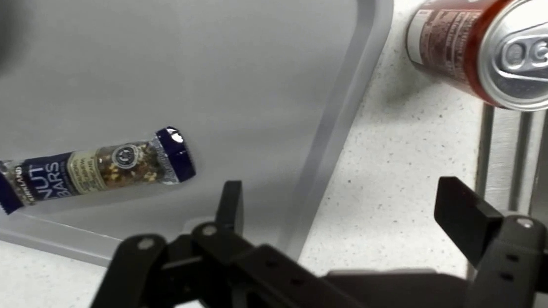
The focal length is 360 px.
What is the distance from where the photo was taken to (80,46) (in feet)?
0.85

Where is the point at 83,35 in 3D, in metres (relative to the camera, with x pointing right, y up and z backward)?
(-0.136, 0.085, -0.257)

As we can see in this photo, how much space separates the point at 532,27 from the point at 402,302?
0.14 meters

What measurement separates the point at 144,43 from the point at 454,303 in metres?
0.25

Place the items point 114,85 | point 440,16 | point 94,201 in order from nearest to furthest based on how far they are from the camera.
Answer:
point 440,16
point 114,85
point 94,201

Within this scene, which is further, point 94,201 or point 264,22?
point 94,201

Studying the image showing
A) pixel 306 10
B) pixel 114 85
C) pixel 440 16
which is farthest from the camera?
pixel 114 85

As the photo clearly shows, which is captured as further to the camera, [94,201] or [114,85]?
[94,201]

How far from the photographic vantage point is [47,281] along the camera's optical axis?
1.134 ft

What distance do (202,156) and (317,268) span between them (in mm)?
148

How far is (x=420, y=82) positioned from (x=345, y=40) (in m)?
0.07

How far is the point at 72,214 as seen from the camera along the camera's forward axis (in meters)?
0.31

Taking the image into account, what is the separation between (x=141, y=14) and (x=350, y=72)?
15.2 cm

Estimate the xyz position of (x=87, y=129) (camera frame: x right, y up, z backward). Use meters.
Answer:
(-0.147, 0.020, -0.282)

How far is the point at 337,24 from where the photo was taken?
24.9 cm

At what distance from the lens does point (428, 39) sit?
0.690 feet

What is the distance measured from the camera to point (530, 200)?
11.69 inches

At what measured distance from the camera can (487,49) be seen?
0.519 ft

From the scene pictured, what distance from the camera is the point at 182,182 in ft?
0.98

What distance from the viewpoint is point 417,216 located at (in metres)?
0.31

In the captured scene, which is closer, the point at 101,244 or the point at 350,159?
the point at 350,159

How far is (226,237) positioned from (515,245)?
0.262 feet

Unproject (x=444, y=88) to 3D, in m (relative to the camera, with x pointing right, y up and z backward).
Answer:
(0.126, 0.049, -0.267)
